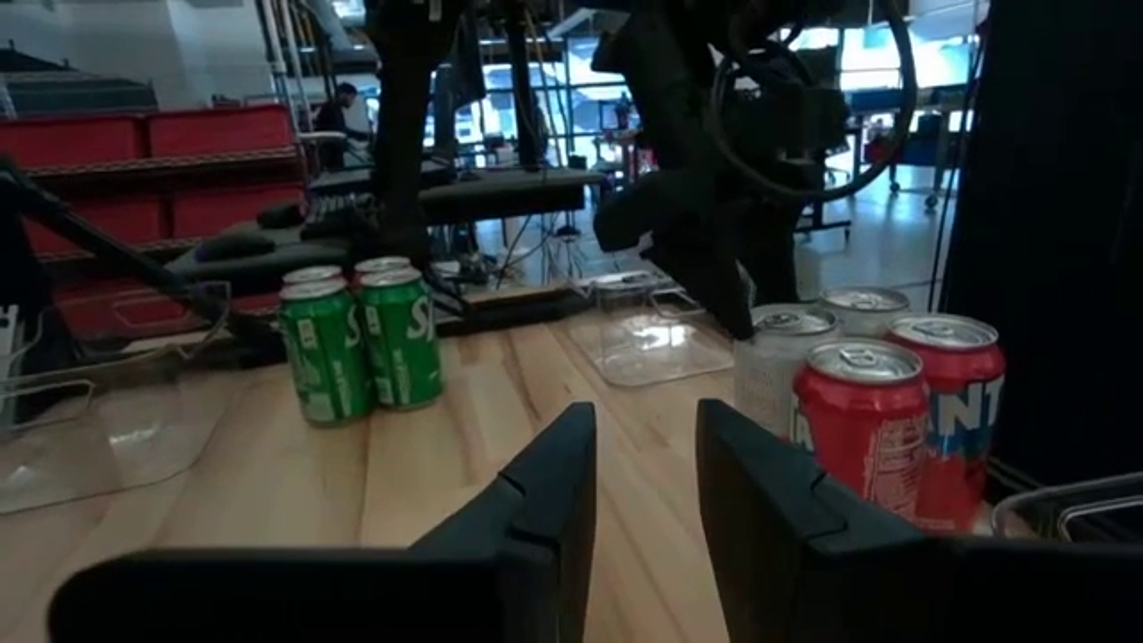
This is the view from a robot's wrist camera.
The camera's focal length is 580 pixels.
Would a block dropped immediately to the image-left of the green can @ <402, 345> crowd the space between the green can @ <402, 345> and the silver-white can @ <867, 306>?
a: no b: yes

a

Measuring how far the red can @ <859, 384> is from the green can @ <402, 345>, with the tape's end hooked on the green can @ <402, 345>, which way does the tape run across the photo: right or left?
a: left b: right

b

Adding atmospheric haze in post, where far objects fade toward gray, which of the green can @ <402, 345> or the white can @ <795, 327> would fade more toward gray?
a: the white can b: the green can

b

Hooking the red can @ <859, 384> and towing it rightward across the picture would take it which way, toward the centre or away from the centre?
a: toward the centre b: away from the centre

b

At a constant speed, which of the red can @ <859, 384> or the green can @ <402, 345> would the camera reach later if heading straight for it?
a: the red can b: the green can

b

